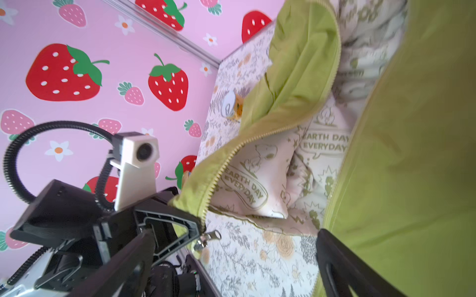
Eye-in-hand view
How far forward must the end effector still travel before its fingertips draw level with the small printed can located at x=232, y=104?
40 centimeters

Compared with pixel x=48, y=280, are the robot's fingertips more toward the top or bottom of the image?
top

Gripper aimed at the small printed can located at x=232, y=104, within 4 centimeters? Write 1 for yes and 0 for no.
1

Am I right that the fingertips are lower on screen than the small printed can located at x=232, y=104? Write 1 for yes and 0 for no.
1

